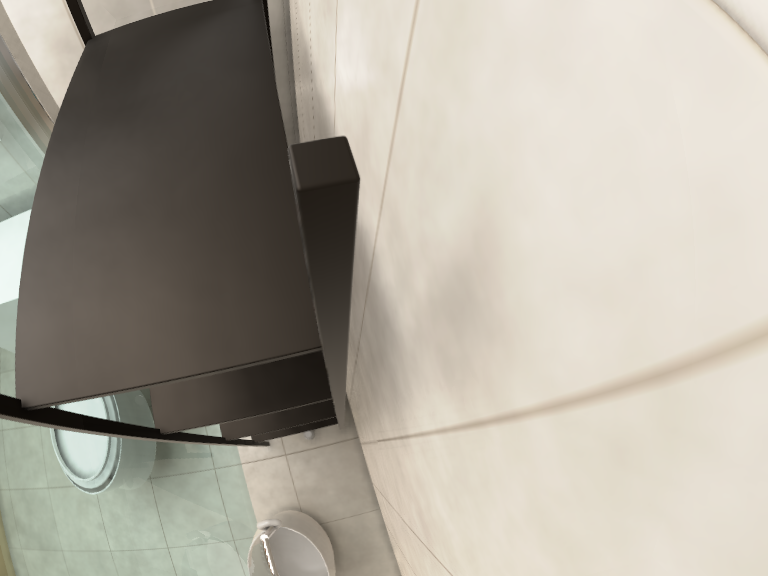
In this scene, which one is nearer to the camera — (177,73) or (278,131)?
(278,131)

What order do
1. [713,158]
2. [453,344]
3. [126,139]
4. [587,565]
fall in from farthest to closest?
[126,139] → [453,344] → [587,565] → [713,158]

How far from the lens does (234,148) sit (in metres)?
0.468

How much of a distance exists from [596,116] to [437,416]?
1.014ft

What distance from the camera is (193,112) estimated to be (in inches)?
19.30

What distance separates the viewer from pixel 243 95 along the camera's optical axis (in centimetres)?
51.0

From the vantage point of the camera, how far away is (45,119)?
618mm

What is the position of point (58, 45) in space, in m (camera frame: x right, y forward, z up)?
(-0.857, 0.652, 0.638)

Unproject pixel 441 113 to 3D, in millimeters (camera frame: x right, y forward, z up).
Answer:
(32, 203, 96)

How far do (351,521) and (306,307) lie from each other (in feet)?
5.969

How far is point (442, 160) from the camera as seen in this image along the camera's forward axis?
0.219 m

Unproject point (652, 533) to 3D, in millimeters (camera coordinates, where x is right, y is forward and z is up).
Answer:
(95, 99, -87)

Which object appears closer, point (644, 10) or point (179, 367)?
point (644, 10)

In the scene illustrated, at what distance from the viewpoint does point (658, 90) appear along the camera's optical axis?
0.244 ft

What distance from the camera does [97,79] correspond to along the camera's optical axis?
0.516 meters

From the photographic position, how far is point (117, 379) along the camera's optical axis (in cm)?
34.3

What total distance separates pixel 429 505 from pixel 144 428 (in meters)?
0.538

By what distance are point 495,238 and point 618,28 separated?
0.115 meters

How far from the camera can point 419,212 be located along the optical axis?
0.920ft

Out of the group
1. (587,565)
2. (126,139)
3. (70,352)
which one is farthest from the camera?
(126,139)

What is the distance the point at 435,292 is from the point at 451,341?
0.124ft

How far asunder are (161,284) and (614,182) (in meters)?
0.425

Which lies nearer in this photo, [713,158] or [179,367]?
[713,158]
